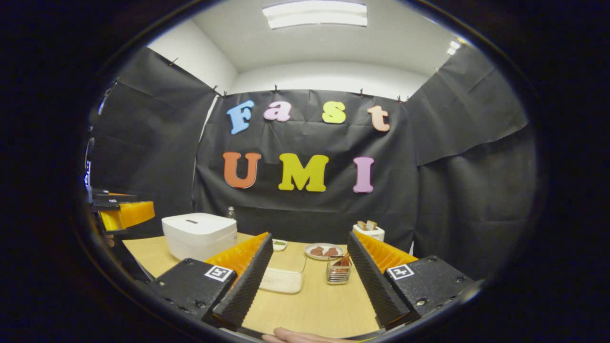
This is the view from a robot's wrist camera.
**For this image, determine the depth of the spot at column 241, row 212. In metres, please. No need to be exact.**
1.07

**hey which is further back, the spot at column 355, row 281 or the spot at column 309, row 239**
spot at column 309, row 239

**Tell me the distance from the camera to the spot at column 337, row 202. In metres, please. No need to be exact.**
1.09

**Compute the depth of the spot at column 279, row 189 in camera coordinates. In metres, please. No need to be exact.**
1.12

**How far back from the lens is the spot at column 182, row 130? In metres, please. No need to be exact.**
0.85

